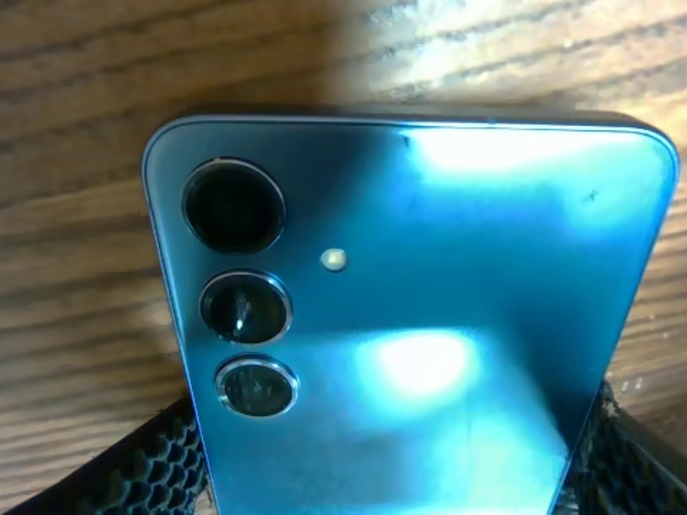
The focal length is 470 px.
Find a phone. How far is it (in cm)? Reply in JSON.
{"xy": [405, 251], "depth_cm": 7.0}
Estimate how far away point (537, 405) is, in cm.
8.6
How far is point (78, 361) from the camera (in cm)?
8.4
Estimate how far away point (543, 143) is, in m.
0.063
